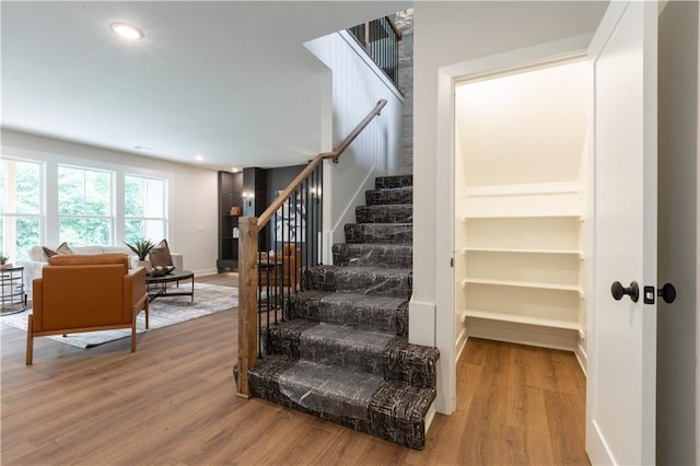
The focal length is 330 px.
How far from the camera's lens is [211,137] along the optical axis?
17.2 feet

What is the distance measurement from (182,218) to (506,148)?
6.86 meters

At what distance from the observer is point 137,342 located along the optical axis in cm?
315

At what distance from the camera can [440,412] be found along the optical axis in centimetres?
198

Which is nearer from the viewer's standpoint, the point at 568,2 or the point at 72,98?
the point at 568,2

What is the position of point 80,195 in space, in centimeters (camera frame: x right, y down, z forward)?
(-471, -66, 570)

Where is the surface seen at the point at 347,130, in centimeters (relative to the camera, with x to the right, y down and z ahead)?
(-3, -106, 339)

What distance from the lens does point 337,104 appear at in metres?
3.16

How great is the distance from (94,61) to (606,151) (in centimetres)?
371

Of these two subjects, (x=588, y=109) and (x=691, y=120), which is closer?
(x=691, y=120)

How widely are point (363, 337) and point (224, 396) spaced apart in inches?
39.1

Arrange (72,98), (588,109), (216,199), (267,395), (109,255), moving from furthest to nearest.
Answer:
(216,199), (72,98), (109,255), (267,395), (588,109)

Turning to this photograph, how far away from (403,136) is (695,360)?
15.8 ft

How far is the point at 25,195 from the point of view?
503 cm

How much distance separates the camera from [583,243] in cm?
273

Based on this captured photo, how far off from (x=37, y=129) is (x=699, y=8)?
677 centimetres

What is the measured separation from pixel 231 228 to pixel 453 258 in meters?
7.24

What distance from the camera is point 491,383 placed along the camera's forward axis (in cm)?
238

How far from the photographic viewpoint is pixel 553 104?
253 centimetres

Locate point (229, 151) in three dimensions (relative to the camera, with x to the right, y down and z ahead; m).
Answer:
(-2.30, -1.55, 6.21)

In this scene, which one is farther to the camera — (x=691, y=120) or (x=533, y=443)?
(x=533, y=443)

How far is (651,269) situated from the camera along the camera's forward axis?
3.27 ft

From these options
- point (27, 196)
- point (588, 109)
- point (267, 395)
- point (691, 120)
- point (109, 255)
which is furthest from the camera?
point (27, 196)
